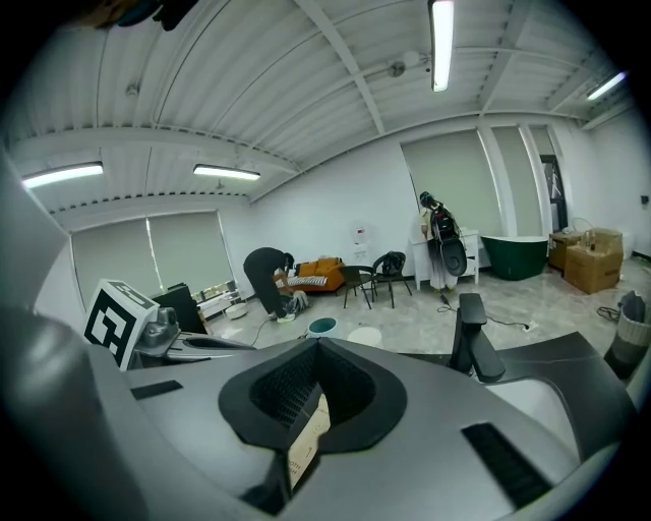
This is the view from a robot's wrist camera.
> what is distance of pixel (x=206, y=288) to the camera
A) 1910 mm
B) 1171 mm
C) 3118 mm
C
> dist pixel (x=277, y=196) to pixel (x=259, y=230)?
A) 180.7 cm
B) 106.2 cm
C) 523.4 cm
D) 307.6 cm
B
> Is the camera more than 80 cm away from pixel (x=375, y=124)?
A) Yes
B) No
A
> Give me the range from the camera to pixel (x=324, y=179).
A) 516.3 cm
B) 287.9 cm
B
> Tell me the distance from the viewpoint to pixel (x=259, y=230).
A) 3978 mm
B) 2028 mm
A
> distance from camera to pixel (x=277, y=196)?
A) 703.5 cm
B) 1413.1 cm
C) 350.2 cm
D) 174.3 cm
C
